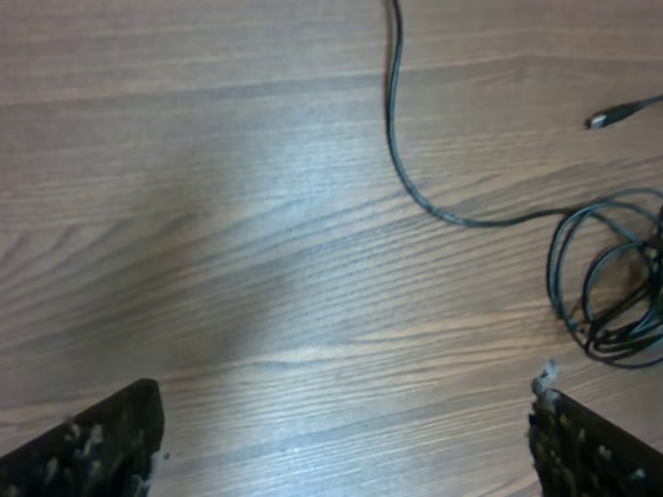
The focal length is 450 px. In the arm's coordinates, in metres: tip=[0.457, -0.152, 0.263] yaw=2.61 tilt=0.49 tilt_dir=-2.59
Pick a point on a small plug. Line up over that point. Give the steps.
Small plug: at (618, 112)
Going straight down, the gripper lands at: (268, 282)
Gap right in the image ~ 0.321 m
Gap up in the image ~ 0.157 m
Image right, in the arm's axes = (cos(yaw), sin(yaw)) = (cos(2.61), sin(2.61)) = (-0.862, 0.507)
Image up, in the arm's axes = (-sin(yaw), cos(yaw)) = (-0.507, -0.862)
Move = gap right * image right + gap up * image up = 0.321 * (-0.862, 0.507) + 0.157 * (-0.507, -0.862) = (-0.356, 0.027) m
New position = tip + move = (0.457, -0.152) + (-0.356, 0.027) = (0.101, -0.125) m
Length of the move = sqrt((-0.356)**2 + 0.027**2) = 0.357 m
Lined up before the move (within 0.02 m)? 0.357 >= 0.02, so no
